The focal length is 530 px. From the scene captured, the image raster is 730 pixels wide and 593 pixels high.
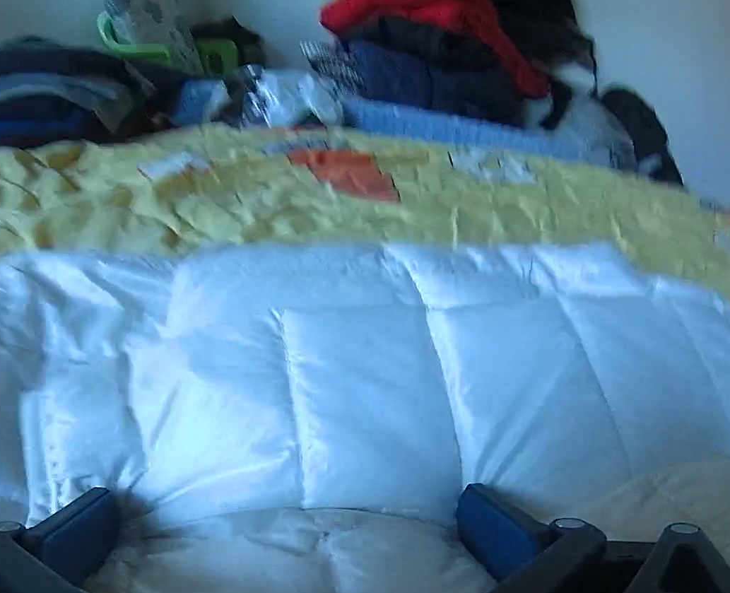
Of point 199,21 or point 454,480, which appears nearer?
point 454,480

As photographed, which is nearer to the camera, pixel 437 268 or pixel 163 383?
pixel 163 383

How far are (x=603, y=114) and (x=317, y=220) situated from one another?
1.543 metres

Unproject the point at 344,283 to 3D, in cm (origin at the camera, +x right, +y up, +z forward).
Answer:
(-0.8, 0.5, 19.8)

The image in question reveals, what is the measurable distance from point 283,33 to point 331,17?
802 mm

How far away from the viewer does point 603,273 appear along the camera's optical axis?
0.245 m

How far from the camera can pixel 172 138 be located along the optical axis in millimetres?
519

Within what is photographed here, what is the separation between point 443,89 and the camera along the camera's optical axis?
135.4 centimetres

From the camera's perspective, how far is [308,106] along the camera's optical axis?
671 mm

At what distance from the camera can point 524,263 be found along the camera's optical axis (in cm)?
23.7

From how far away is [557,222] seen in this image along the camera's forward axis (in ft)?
1.403

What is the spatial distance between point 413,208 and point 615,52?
1861mm

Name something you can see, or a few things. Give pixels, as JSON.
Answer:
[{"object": "white quilted garment", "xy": [366, 378]}]

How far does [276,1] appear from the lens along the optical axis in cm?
221.6

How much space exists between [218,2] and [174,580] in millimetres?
2808

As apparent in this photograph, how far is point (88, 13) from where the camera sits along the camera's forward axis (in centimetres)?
175.9

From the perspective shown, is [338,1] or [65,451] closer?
[65,451]

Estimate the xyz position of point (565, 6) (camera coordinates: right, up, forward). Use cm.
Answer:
(72.2, 101.9, 155.6)
